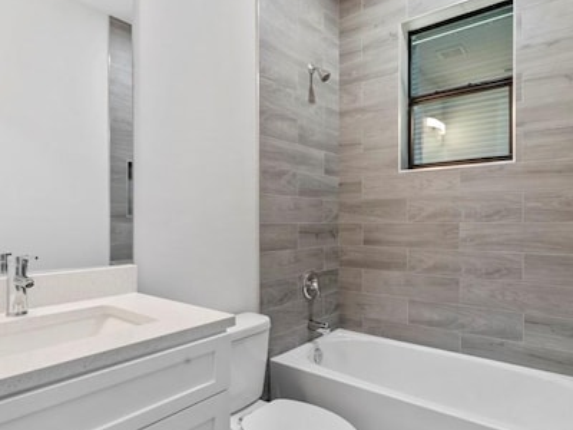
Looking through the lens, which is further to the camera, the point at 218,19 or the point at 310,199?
the point at 310,199

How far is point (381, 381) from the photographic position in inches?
89.6

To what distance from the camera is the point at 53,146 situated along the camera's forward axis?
1.40m

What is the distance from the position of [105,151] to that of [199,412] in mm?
1060

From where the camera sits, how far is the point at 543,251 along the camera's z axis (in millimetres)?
1911

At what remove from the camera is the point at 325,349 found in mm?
2320

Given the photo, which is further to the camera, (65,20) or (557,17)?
(557,17)

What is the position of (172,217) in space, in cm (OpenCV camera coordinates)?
(-51, 1, 172)

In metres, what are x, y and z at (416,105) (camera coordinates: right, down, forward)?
(0.86, -0.72, 2.50)

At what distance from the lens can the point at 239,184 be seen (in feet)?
6.49

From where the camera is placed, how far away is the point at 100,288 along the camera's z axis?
1.49 metres

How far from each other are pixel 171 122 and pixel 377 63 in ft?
4.85

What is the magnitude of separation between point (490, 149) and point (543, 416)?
4.70 ft

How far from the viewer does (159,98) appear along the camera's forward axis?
169 centimetres

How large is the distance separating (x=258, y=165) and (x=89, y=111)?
0.84 meters

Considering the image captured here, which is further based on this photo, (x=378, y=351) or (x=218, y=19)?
(x=378, y=351)

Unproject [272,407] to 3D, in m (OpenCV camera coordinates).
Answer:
(-0.06, 0.87, 1.68)

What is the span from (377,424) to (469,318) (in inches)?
33.6

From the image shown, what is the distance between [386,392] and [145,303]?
1.11 metres

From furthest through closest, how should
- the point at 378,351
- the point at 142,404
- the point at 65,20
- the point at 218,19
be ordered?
the point at 378,351
the point at 218,19
the point at 65,20
the point at 142,404

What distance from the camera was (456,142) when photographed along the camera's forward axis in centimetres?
235

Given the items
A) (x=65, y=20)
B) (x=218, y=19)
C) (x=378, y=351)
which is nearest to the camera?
(x=65, y=20)

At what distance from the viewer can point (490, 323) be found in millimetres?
2052
